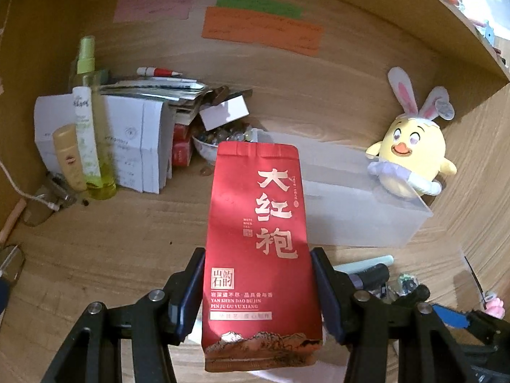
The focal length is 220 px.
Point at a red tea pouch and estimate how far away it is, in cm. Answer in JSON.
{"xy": [260, 307], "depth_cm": 8.8}
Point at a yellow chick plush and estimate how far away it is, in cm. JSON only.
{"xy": [411, 151], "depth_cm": 34.4}
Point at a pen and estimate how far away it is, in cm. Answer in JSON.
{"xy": [143, 71], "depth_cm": 30.8}
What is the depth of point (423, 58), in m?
0.331
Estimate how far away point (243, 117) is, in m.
0.405
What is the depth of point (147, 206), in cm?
26.8
